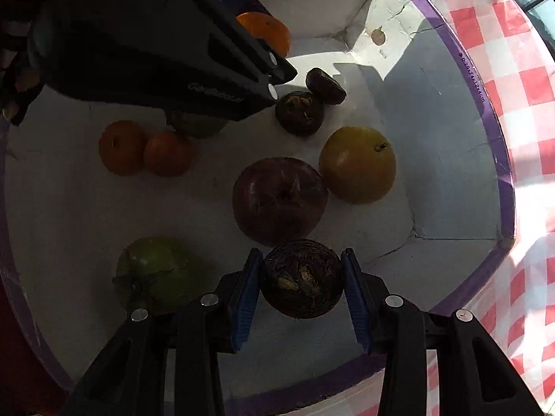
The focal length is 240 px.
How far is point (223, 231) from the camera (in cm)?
18.3
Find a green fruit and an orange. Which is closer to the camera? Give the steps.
Green fruit: pixel (158, 276), depth ≈ 12.7 cm
Orange: pixel (356, 159), depth ≈ 15.9 cm
Comparison: 12.7 < 15.9
Closer to the camera: green fruit
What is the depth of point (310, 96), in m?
0.190
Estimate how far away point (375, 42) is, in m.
0.191
